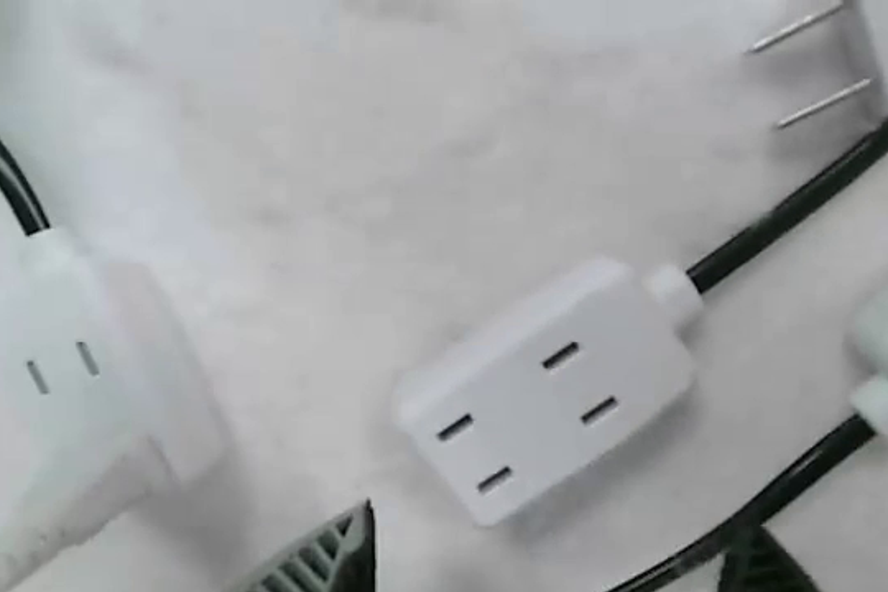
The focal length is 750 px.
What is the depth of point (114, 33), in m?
0.119
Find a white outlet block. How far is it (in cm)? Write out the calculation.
Location: (550, 387)
Edges: (429, 465), (696, 290)
Apparent span = sqrt((696 - 429)^2 + (465 - 290)^2) = 319 px
Real span: about 5.3 cm
Depth = focal length * real span / apparent span = 750 * 5.3 / 319 = 12.5 cm
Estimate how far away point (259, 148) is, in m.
0.124
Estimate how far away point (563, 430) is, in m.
0.127
